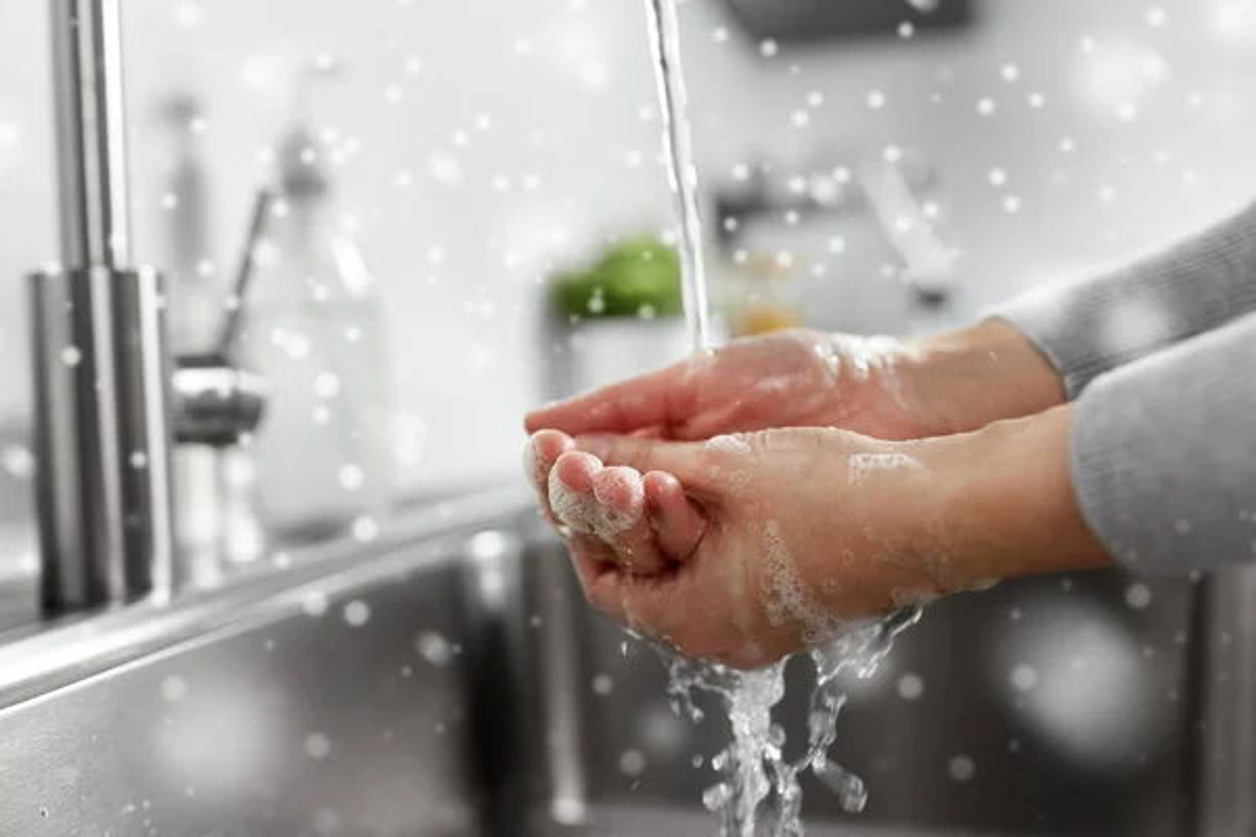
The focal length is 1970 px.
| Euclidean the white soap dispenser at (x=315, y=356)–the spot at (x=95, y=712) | 309 mm |
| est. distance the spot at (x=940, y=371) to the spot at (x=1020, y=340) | 34 mm |
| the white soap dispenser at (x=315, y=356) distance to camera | 855 mm |
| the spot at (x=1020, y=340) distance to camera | 745 mm |
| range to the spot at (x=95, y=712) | 567 mm |
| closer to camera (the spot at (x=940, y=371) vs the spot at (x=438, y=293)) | The spot at (x=940, y=371) |
